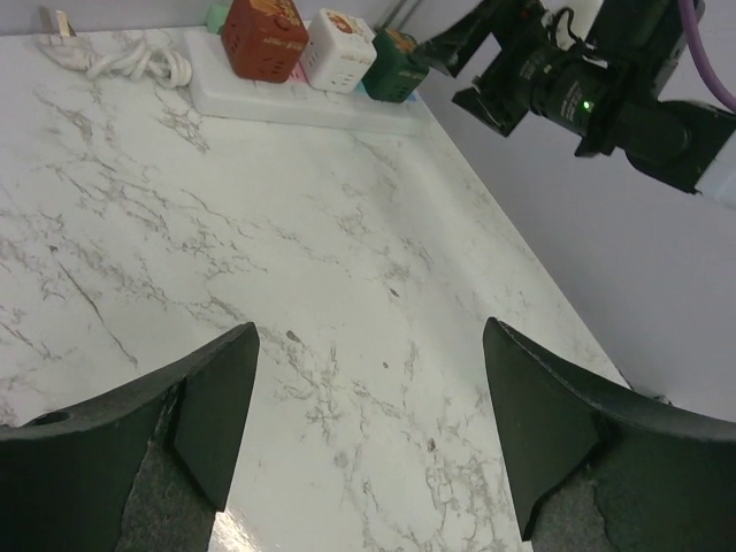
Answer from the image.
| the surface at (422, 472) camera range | 40 centimeters |
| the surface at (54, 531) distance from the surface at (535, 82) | 44 centimeters |
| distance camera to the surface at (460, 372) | 47 centimeters |
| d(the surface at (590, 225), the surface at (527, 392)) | 62 centimeters |
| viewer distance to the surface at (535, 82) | 40 centimeters |
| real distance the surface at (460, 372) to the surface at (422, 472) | 12 centimeters |
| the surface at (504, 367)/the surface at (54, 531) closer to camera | The surface at (54, 531) |
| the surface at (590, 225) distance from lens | 65 centimeters |
